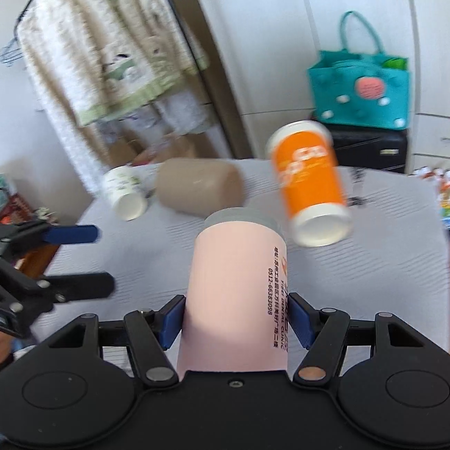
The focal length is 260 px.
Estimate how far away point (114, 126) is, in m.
1.388
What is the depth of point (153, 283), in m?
0.307
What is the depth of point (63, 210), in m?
1.278
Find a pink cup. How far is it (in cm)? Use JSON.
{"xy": [237, 287], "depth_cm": 11.9}
